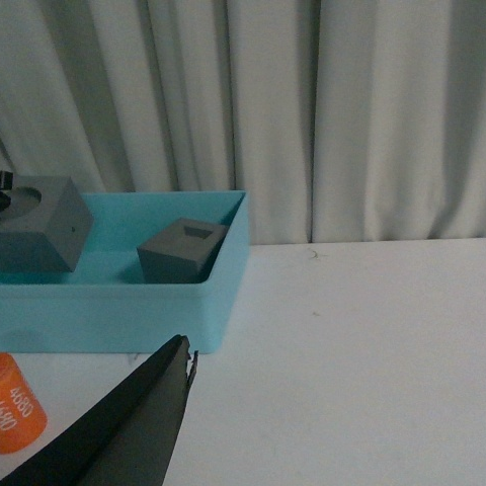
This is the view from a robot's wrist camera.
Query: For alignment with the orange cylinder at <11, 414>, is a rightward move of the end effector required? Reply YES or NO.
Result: NO
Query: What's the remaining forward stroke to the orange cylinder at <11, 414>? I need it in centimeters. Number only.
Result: 15.2
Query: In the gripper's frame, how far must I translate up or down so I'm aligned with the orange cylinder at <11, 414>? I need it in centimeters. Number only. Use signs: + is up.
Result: -23.1
